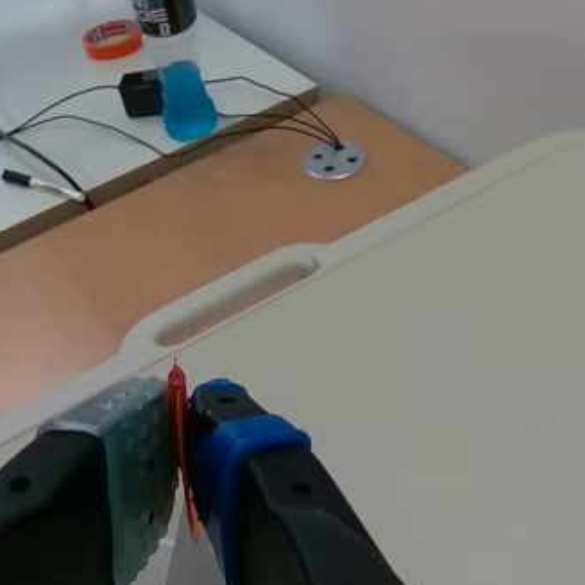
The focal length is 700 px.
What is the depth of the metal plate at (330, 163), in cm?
81.7
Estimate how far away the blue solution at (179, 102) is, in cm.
84.9
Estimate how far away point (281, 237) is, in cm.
74.5
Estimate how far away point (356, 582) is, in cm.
7.2
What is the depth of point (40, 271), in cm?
76.9
